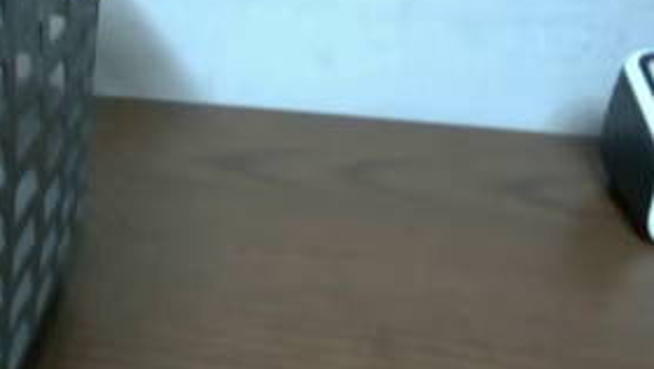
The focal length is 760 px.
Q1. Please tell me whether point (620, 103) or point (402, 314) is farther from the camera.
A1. point (620, 103)

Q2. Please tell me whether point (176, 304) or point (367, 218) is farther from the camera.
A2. point (367, 218)

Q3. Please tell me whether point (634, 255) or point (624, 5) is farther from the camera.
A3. point (624, 5)

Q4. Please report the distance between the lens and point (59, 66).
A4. roughly 26.6 centimeters

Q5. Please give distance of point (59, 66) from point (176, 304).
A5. roughly 16.0 centimeters

